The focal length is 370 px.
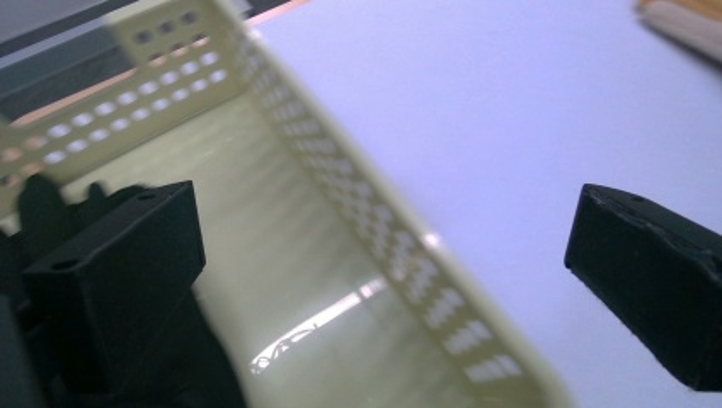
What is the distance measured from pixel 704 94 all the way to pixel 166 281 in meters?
0.38

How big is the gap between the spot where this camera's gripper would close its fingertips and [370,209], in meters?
0.07

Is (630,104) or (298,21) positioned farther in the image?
(298,21)

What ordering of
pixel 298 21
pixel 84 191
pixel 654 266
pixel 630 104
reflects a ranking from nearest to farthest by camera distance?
1. pixel 654 266
2. pixel 84 191
3. pixel 630 104
4. pixel 298 21

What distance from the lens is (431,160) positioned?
10.07 inches

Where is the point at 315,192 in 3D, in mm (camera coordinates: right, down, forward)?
(-30, -8, 244)

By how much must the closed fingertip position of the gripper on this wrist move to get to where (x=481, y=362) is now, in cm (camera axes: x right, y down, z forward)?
(4.4, 6.9, 5.4)

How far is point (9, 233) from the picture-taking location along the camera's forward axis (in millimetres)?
235

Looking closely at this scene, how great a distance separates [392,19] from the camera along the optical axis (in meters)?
0.33

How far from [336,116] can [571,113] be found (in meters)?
0.17

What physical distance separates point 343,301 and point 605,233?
158 mm

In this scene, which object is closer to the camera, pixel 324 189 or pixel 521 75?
pixel 324 189

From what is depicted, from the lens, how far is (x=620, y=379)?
0.19 metres

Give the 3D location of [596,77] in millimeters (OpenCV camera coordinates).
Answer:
(186, -100, 289)

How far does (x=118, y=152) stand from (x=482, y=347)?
10.41 inches

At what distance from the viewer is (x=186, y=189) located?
7.9cm

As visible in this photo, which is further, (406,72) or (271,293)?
(406,72)

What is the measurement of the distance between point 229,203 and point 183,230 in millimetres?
173

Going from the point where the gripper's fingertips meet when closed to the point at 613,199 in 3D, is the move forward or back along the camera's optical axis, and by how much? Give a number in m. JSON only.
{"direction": "back", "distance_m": 0.038}

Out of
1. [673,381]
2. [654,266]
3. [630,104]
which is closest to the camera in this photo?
[654,266]

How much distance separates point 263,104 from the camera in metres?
0.26

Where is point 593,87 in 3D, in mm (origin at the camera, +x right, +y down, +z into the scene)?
(180, -91, 284)

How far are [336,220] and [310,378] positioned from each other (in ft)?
0.30

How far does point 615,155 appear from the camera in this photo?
255 millimetres

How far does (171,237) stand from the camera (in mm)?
73

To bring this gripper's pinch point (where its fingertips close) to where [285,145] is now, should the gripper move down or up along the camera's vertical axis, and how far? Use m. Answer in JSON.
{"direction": "up", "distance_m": 0.043}

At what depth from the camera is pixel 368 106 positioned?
0.918 ft
